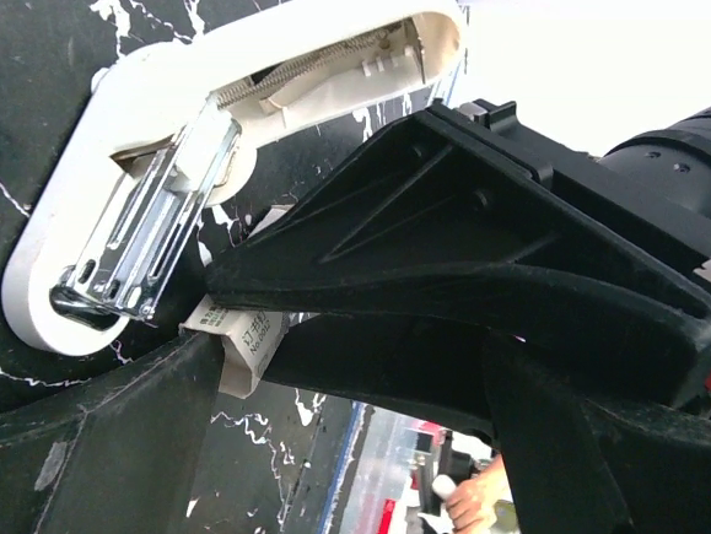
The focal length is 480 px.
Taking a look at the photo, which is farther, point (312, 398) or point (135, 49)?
point (312, 398)

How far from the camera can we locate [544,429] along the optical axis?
0.097 m

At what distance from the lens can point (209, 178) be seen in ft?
0.364

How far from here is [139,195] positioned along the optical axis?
0.326 feet

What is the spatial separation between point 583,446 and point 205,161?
95 millimetres

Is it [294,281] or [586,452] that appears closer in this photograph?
[586,452]

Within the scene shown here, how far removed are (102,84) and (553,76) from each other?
676 millimetres

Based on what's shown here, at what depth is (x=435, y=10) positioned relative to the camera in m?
0.096

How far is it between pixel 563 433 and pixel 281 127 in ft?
0.295

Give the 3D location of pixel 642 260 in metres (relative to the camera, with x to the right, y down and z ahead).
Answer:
(0.052, -0.001, 0.086)

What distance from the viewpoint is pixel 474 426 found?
144 mm

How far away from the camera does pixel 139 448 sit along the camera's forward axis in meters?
0.093

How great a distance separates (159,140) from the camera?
0.093m

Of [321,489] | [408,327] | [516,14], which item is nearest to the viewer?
[408,327]

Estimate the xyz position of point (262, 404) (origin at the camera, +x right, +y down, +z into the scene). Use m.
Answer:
(-0.039, 0.057, 0.200)

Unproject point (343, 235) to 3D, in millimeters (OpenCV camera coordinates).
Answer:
(-3, -9, 131)

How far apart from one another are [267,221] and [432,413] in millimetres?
88

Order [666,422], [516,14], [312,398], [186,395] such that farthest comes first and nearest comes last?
[516,14], [312,398], [186,395], [666,422]

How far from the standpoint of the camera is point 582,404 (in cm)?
8.4

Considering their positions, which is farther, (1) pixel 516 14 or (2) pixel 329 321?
(1) pixel 516 14

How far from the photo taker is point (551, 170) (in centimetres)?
11.2

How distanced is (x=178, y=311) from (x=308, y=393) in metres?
0.130

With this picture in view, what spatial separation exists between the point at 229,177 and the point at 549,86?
665 mm
